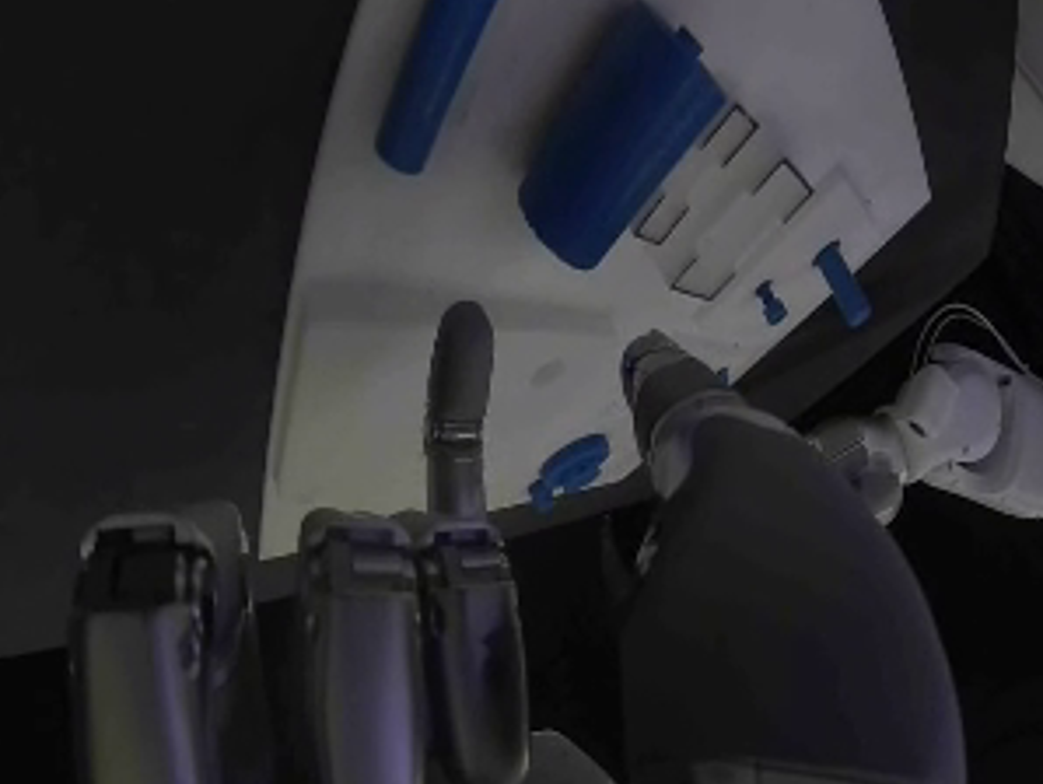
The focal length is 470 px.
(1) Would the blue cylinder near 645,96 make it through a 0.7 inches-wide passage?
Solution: Nope.
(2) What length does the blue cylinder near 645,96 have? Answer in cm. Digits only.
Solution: 6.1
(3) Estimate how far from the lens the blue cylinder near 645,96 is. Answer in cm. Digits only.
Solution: 10.0
